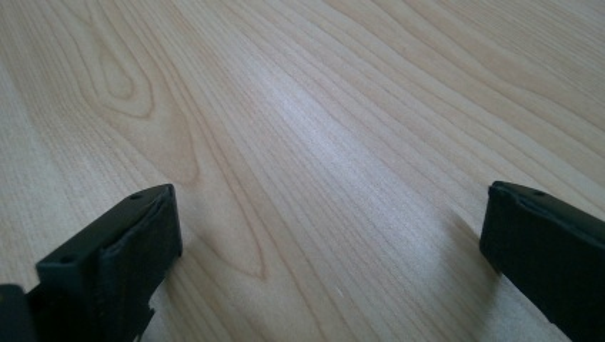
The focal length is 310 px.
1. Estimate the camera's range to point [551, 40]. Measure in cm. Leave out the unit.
13.7
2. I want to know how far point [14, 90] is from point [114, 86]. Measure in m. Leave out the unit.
0.040
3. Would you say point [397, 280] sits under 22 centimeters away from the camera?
Yep
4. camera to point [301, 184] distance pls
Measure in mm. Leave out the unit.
105
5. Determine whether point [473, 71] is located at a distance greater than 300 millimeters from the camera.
Nope
